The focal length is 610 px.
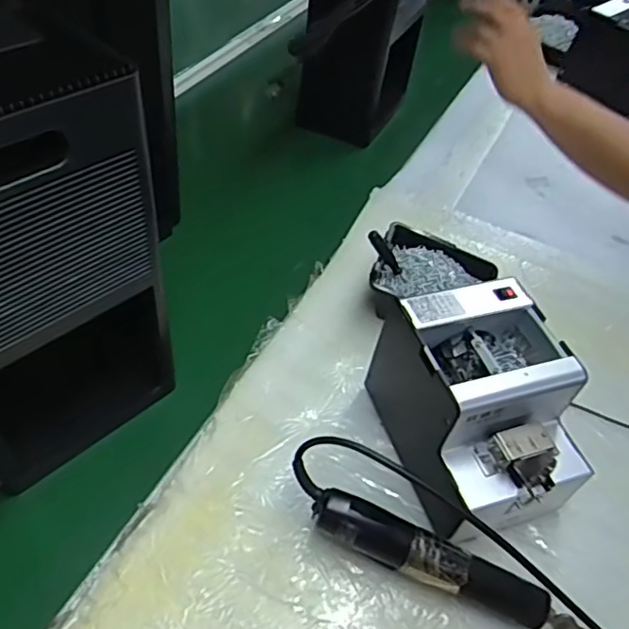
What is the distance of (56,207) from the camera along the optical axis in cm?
41.7

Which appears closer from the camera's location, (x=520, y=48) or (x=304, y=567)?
(x=304, y=567)

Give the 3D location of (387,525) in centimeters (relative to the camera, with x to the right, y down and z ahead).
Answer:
(6.0, 17.6, 50.8)

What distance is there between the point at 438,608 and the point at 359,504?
0.107 meters

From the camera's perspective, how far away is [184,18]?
6.246 ft

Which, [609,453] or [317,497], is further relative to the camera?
[609,453]

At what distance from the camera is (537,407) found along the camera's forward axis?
0.560 meters

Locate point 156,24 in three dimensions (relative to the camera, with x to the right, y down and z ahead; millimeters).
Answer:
(-160, -293, 617)

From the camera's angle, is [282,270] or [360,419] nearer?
[360,419]

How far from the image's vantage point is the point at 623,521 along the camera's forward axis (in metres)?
0.584

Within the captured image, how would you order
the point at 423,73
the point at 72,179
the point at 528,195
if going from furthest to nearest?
the point at 423,73
the point at 528,195
the point at 72,179

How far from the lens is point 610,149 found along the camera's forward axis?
2.611ft

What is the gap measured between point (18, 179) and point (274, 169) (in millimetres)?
759

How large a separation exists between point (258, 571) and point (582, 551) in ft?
0.966

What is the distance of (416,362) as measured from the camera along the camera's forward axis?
529 mm

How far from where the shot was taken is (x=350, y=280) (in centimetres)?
76.7

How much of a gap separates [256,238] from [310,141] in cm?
33.6

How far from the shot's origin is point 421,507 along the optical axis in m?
0.563

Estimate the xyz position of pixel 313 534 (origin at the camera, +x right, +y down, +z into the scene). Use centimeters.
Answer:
(-0.1, 19.4, 53.7)

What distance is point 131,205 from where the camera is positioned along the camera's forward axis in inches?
17.95

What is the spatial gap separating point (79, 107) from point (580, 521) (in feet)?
1.804

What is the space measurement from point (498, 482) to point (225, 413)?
0.264 m

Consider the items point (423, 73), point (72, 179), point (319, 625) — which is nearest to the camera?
point (72, 179)
